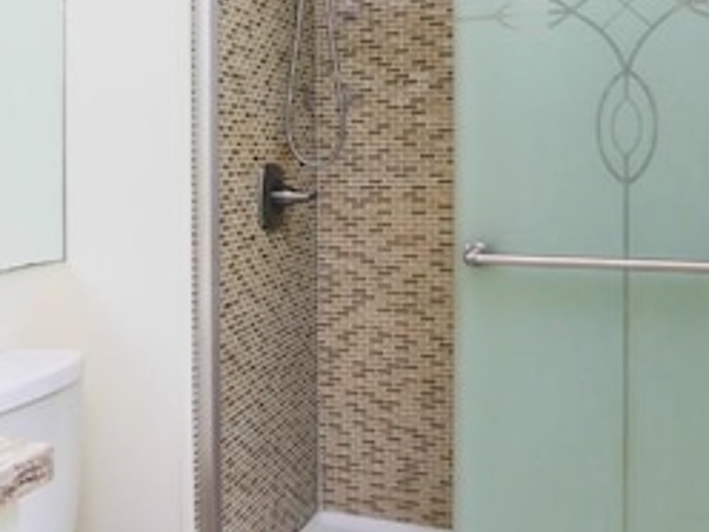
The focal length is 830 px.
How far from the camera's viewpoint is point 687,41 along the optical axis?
1559 millimetres

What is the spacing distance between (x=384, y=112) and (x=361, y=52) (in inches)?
7.9

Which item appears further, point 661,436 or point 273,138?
point 273,138

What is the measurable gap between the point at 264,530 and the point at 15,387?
41.6 inches

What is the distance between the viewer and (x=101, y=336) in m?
1.87

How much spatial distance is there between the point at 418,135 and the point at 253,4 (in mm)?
722

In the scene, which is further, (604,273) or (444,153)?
(444,153)

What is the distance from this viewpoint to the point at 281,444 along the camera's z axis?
2.41 m

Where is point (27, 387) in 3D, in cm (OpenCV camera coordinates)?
(-59, 22, 146)

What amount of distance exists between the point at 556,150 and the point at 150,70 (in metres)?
0.86

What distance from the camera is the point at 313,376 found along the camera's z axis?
2.67m

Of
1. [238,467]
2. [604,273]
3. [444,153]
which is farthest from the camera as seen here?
[444,153]

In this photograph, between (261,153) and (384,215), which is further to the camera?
(384,215)

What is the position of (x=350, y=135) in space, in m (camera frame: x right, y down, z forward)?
(-0.02, -0.41, 2.58)

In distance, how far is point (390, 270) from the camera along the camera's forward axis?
262 centimetres

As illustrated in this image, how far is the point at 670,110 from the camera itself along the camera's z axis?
159 cm

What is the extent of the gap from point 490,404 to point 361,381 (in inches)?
38.7

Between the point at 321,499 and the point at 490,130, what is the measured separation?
1.52 meters

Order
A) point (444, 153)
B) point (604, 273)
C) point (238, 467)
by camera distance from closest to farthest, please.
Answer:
point (604, 273), point (238, 467), point (444, 153)

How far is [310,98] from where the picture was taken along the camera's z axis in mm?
2501

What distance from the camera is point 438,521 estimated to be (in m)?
2.70

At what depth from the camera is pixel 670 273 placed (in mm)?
1630

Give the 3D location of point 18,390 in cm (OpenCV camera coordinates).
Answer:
(-60, 22, 143)
